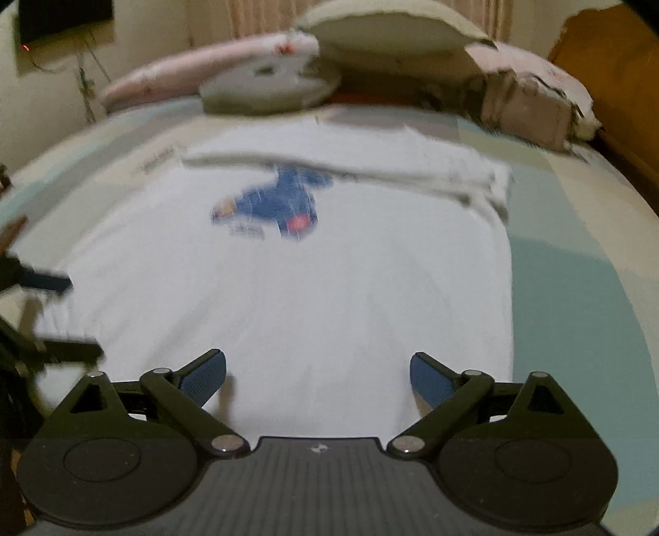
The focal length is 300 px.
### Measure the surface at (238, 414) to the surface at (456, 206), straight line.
10.1 inches.

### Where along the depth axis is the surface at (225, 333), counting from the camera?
7.0 inches.

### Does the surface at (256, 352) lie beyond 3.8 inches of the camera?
Yes.

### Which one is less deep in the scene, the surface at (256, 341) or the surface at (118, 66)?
The surface at (256, 341).

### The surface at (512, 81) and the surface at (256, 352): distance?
27.3 inches.

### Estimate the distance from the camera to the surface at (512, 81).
17.4 inches.

